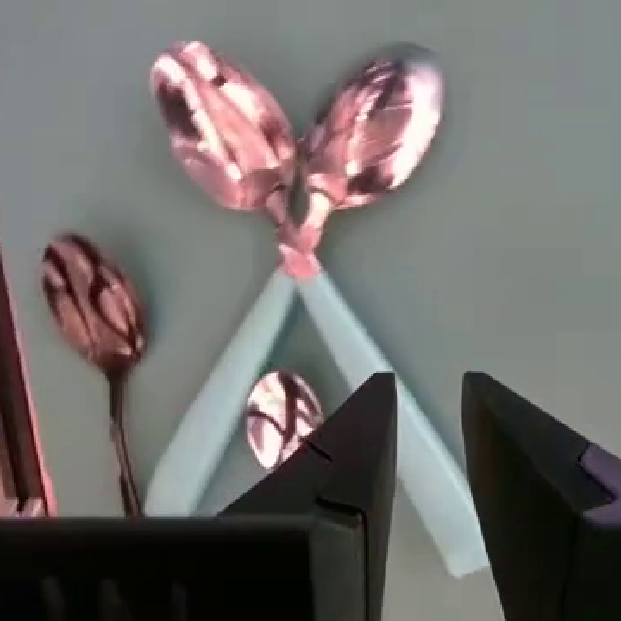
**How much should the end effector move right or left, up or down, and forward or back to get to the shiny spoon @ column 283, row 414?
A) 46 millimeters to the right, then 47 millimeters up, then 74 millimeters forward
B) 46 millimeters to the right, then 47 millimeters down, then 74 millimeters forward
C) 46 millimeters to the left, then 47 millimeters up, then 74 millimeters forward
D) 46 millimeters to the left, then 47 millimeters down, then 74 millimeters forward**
D

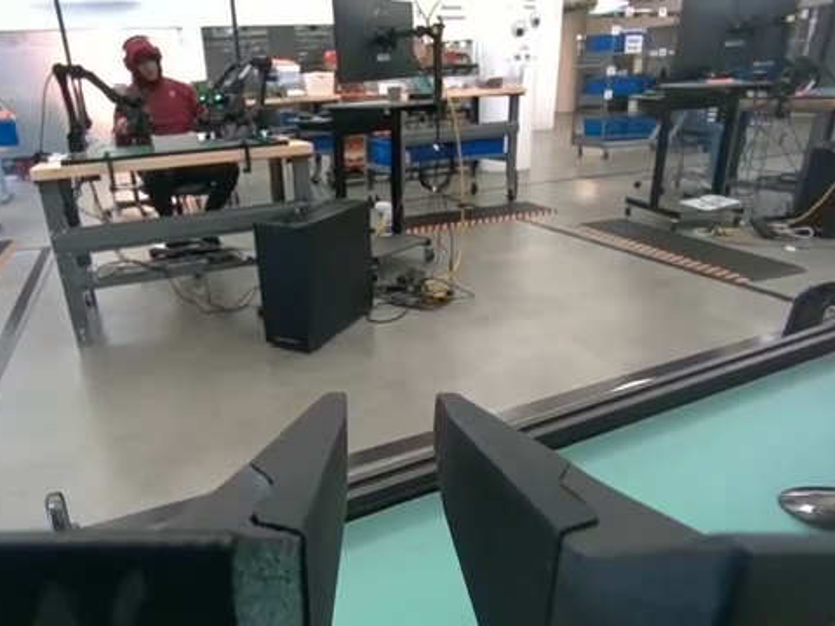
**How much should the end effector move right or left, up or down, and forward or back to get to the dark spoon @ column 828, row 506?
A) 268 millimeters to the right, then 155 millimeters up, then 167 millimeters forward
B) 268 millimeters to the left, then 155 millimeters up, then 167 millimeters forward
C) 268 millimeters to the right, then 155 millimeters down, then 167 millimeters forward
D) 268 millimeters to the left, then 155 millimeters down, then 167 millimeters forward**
C

